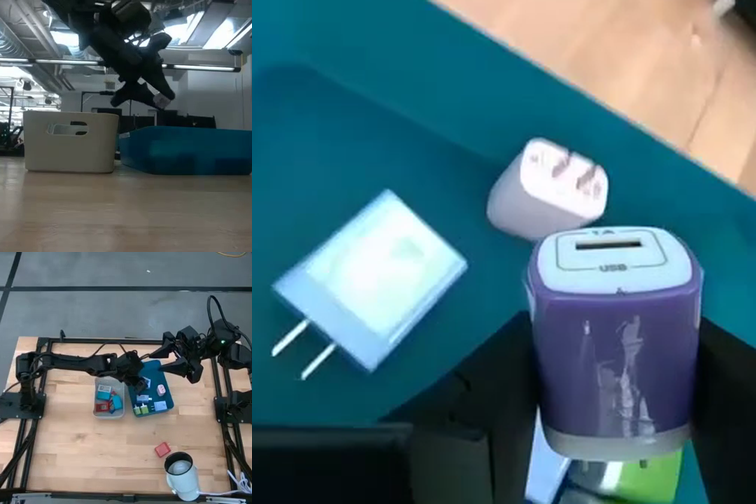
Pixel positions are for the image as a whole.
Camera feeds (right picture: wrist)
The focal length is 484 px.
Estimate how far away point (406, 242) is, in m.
0.189
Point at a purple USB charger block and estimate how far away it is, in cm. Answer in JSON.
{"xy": [614, 325], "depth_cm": 7.8}
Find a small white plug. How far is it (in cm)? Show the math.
Location: (549, 191)
Opposite edges: (502, 174), (596, 218)
Size in the image = √((596 - 502)² + (218 - 174)²) = 104 px
Physical size ≈ 4.5 cm
Distance = focal length · physical size / size in the image = 484 · 4.5 / 104 = 20.9 cm
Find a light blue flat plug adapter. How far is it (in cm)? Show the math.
Location: (370, 278)
Opposite edges: (311, 254), (402, 338)
Size in the image = √((402 - 311)² + (338 - 254)²) = 124 px
Physical size ≈ 4.5 cm
Distance = focal length · physical size / size in the image = 484 · 4.5 / 124 = 17.6 cm
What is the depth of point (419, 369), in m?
0.206
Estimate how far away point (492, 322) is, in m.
0.226
